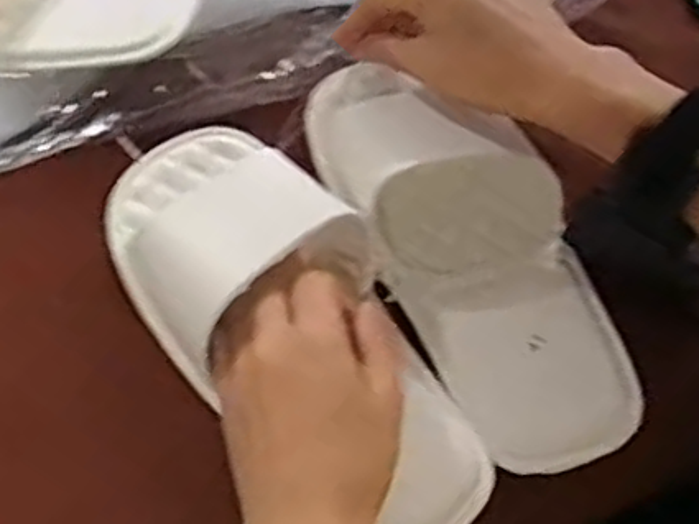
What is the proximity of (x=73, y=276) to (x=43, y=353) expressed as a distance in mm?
42

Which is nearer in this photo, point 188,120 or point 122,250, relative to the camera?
point 122,250

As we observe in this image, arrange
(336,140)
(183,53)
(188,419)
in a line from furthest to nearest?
(183,53) > (336,140) > (188,419)

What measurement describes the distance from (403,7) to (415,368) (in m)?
0.175

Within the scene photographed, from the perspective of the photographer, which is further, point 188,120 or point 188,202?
point 188,120

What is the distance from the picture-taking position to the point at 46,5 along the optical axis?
598 millimetres

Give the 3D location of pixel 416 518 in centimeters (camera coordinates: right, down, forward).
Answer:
(2.9, 10.9, 42.6)

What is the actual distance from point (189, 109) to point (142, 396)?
6.98 inches

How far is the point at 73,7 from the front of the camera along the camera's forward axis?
59.5cm

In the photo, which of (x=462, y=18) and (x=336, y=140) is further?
(x=336, y=140)

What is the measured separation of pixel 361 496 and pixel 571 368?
0.128 m

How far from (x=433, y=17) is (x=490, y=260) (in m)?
0.120

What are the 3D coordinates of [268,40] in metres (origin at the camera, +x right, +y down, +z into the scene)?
(-0.047, -0.130, 0.594)

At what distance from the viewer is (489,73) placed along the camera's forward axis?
0.461m

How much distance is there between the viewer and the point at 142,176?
1.721 ft

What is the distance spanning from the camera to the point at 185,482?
0.469 metres

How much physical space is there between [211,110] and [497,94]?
0.182 meters

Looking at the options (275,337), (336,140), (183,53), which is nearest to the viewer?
(275,337)

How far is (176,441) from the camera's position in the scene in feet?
1.547

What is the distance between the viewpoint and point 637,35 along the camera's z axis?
600mm

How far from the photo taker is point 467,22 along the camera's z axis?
0.459 metres

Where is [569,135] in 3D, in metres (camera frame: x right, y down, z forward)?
(0.101, -0.058, 0.464)

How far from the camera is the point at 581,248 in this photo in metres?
0.493
